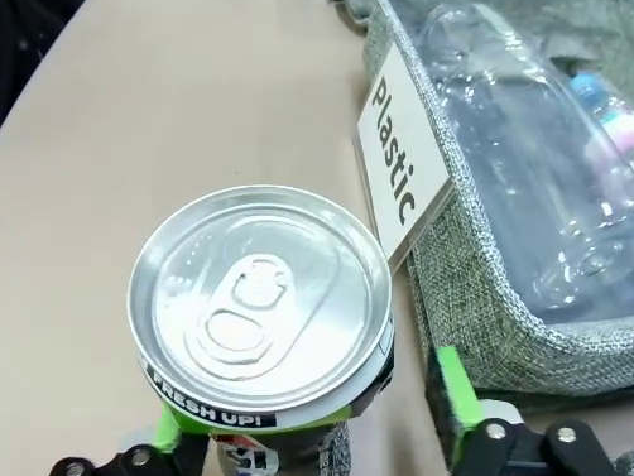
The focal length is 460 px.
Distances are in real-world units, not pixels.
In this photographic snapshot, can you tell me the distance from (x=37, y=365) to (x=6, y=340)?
0.029 meters

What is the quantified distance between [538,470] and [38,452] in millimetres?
212

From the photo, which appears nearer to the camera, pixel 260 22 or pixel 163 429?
pixel 163 429

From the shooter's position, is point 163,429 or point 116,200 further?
point 116,200

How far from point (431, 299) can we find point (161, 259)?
142mm

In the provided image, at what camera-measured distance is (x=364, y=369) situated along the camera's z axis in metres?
0.084

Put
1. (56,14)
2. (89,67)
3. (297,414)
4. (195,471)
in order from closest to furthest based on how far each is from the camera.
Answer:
1. (297,414)
2. (195,471)
3. (89,67)
4. (56,14)

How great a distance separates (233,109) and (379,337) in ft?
0.904

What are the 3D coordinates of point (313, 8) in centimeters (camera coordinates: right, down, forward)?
(-0.1, -23.5, 43.0)

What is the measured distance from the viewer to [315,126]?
314 mm

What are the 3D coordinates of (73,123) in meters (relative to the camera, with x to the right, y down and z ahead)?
(-0.193, -0.093, 0.323)

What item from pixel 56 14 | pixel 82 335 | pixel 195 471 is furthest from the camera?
pixel 56 14

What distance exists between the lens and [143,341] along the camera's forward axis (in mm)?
83

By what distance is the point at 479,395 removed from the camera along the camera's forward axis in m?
0.191

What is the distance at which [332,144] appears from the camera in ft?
0.993

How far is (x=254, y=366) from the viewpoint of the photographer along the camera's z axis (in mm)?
82

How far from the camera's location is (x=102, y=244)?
9.88 inches

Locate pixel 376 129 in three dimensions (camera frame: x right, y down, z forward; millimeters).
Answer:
(36, -65, 267)

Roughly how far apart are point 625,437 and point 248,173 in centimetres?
27.0

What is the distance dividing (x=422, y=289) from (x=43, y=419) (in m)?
0.199

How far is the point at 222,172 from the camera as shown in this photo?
0.286m

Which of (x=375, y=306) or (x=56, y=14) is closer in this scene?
(x=375, y=306)

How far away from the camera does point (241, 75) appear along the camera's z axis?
35.4 cm
